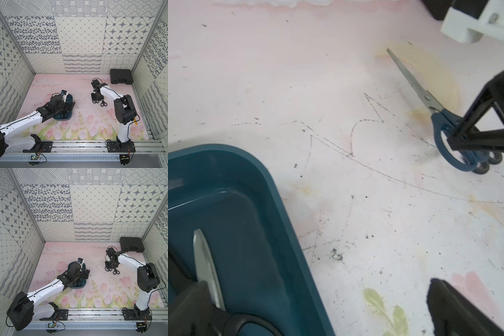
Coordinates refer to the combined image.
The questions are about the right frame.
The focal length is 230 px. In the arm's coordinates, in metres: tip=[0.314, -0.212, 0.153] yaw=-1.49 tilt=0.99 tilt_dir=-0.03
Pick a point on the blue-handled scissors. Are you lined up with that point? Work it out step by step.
Blue-handled scissors: at (445, 136)
Going straight down, the gripper lands at: (296, 299)
Offset right in the image ≈ 0.171 m
Offset up in the image ≈ 0.161 m
Image right, in the arm's axes = (cos(yaw), sin(yaw)) = (cos(-1.49), sin(-1.49)) = (0.081, -0.997)
Image up, in the arm's axes = (-sin(yaw), cos(yaw)) = (0.997, 0.081)
Move = offset right × image right + offset up × image up = 0.171 × (0.081, -0.997) + 0.161 × (0.997, 0.081) = (0.174, -0.157) m
Target = tip + move = (0.314, -0.212) + (0.174, -0.157) = (0.488, -0.369) m
Distance to move = √(0.174² + (-0.157)²) = 0.234 m
Lined up (within 0.02 m)? 0.234 ≥ 0.02, so no
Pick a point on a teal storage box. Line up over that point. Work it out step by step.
Teal storage box: at (220, 150)
Going straight down, the gripper lands at: (296, 299)
Offset right in the image ≈ -0.070 m
Offset up in the image ≈ 0.099 m
Image right, in the arm's axes = (cos(yaw), sin(yaw)) = (cos(-1.49), sin(-1.49)) = (0.081, -0.997)
Image up, in the arm's axes = (-sin(yaw), cos(yaw)) = (0.997, 0.081)
Move = offset right × image right + offset up × image up = -0.070 × (0.081, -0.997) + 0.099 × (0.997, 0.081) = (0.093, 0.078) m
Target = tip + move = (0.314, -0.212) + (0.093, 0.078) = (0.407, -0.134) m
Distance to move = √(0.093² + 0.078²) = 0.121 m
Already lined up (within 0.02 m)? 0.121 ≥ 0.02, so no
